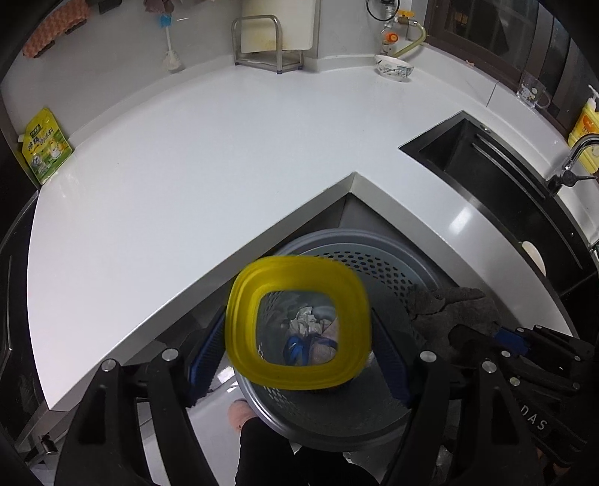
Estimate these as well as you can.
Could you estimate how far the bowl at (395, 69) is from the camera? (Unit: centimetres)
42.8 centimetres.
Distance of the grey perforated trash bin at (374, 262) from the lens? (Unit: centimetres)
30.8 centimetres.
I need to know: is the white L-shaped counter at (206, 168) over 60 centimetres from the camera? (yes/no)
No.
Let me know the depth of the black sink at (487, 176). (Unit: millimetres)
446 millimetres.
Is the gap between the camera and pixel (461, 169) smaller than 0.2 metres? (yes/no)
No.
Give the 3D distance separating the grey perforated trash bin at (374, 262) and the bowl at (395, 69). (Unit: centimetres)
53.3 centimetres.
